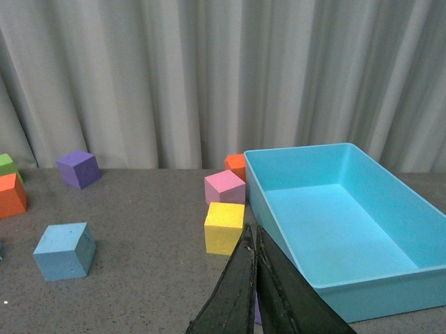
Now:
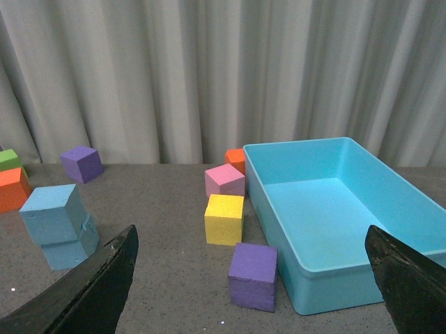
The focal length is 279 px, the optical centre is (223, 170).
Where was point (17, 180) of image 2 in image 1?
[12, 186]
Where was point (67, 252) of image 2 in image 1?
[62, 263]
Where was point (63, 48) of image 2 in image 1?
[59, 51]
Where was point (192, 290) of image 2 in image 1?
[192, 303]
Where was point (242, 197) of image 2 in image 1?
[242, 206]
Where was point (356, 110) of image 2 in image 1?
[358, 115]
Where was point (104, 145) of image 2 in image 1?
[101, 150]
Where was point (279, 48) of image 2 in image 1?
[280, 52]
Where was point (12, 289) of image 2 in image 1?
[5, 302]
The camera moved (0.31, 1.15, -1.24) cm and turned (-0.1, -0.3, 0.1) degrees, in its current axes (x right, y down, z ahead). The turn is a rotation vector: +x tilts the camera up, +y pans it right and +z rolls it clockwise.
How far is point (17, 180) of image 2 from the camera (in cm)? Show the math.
Match in image 1: (12, 186)
Lens distortion: small
With the camera's turn undone = (12, 186) rotated by (0.1, 0.3, -0.1) degrees = (14, 186)
Disparity in y = 186 - 180 = 6 px, too small to triangulate
Estimated depth ≈ 54.9 cm
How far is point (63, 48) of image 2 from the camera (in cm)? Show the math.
Match in image 1: (59, 51)
Lens distortion: small
With the camera's turn undone = (59, 51) rotated by (0.1, 0.3, -0.1) degrees = (61, 51)
Disparity in y = 51 - 48 = 3 px, too small to triangulate
Estimated depth ≈ 59.1 cm
